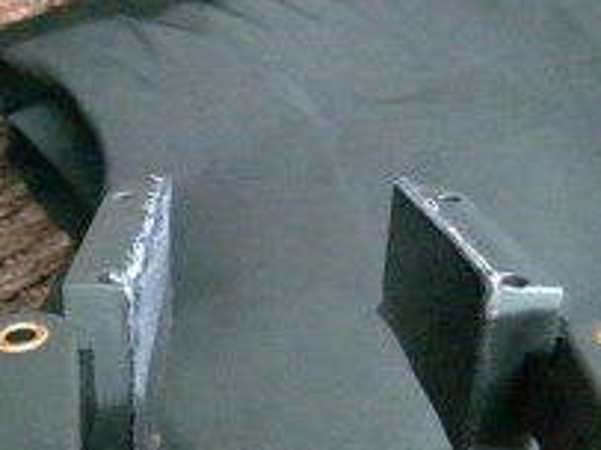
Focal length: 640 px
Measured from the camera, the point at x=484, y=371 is 8 centimeters away.
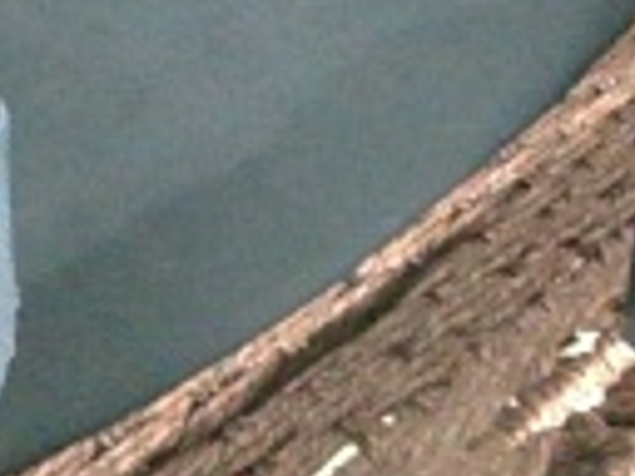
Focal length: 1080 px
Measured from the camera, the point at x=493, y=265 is 32 centimeters away.
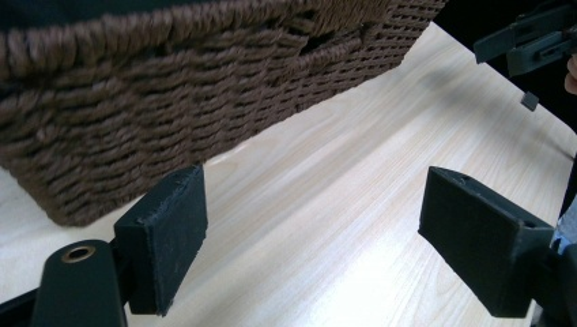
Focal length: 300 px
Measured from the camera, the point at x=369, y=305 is 19 centimeters away.
